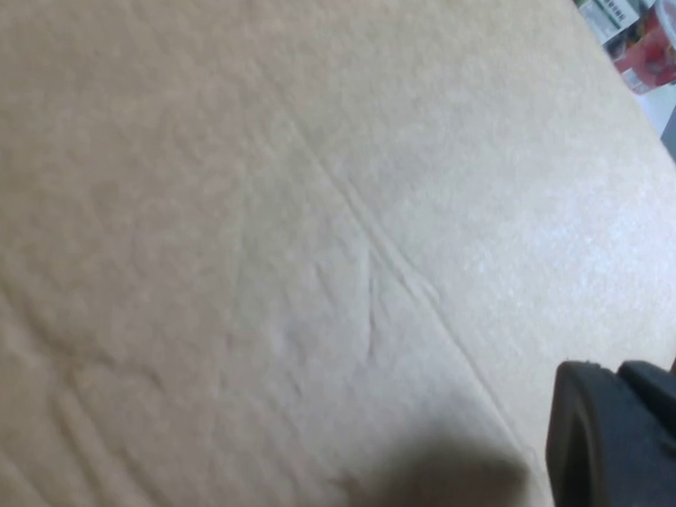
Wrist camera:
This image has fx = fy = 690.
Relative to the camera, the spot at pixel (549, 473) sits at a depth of 0.119 meters.
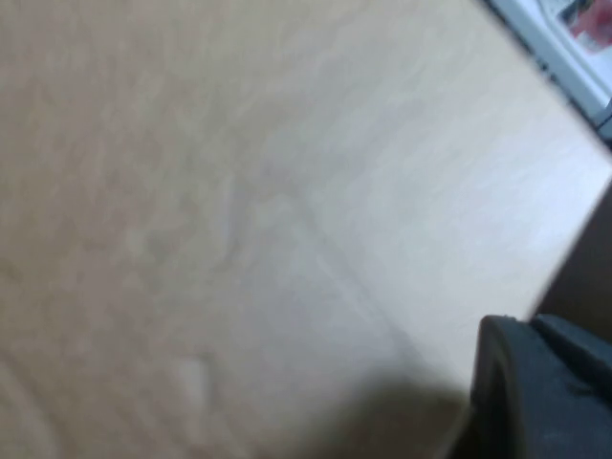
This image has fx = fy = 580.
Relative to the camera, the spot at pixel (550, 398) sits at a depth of 0.083 meters.
